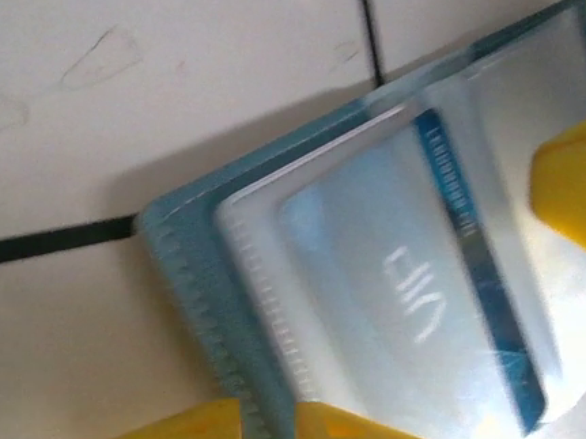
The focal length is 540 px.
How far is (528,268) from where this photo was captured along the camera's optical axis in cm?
14.1

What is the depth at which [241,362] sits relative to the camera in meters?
0.10

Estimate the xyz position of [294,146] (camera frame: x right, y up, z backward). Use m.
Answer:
(0.000, 0.015, -0.108)

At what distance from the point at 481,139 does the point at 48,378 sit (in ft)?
0.36

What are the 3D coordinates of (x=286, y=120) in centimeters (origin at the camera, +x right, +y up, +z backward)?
(-0.2, 2.1, -11.3)

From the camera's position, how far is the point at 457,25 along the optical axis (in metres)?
0.15

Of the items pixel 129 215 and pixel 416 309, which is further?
pixel 416 309

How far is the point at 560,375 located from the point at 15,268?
135mm

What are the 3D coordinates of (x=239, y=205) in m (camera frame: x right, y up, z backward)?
(-0.010, 0.002, -0.096)

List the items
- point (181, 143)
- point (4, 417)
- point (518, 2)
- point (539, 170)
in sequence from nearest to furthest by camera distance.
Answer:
1. point (4, 417)
2. point (181, 143)
3. point (539, 170)
4. point (518, 2)

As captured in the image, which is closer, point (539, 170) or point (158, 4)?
point (158, 4)

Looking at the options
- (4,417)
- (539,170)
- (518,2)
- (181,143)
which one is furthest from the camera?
(518,2)

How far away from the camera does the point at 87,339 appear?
87 mm

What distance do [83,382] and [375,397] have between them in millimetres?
57

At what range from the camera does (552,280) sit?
5.79 inches

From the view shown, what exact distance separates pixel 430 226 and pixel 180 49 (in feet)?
0.21

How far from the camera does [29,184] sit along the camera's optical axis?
84mm

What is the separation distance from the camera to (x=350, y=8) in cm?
12.5

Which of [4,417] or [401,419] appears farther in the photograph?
[401,419]

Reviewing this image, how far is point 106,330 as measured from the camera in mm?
89

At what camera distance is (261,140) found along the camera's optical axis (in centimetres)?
10.9

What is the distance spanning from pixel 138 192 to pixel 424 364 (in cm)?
7.0

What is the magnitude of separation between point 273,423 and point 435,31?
0.340ft
